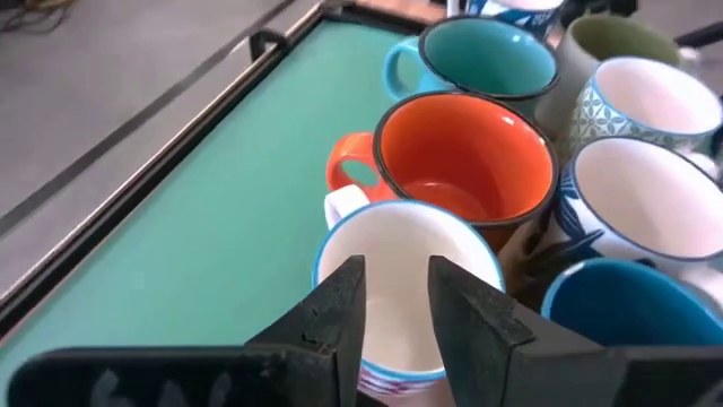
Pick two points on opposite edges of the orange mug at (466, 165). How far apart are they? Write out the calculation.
Physical size ≈ 10.7 cm
Opposite edges: (375, 131), (550, 197)
Size in pixels = √((550 - 375)² + (197 - 131)²) = 187 px
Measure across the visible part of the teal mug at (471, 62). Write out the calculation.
Physical size ≈ 14.0 cm
Opposite edges: (388, 52), (556, 73)
Size in pixels = √((556 - 388)² + (73 - 52)²) = 169 px
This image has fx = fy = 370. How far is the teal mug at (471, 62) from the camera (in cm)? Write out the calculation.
Distance = focal length · physical size / size in pixels = 370 · 14.0 / 169 = 30.7 cm
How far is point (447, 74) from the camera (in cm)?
34.6
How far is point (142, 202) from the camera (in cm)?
46.8
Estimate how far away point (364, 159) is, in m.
0.235
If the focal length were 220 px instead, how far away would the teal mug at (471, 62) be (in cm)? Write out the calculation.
Distance = focal length · physical size / size in pixels = 220 · 14.0 / 169 = 18.2 cm
